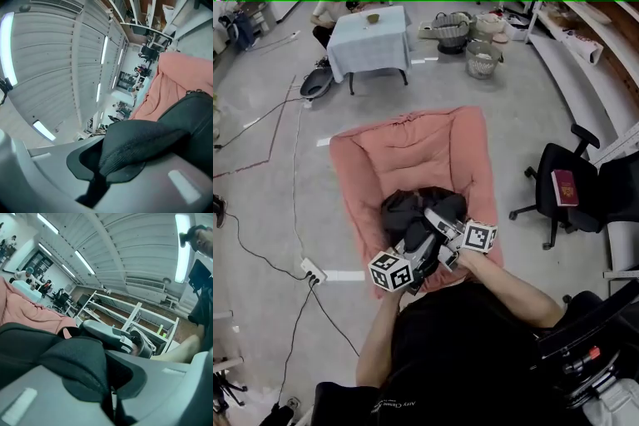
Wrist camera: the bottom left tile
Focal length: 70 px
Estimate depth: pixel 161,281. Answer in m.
1.591 m
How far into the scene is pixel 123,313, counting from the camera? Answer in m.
2.607 m
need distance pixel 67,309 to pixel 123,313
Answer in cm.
302.7 cm
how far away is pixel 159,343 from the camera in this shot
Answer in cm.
156.8 cm
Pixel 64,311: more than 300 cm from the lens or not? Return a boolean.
True
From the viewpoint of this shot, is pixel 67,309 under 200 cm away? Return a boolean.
False
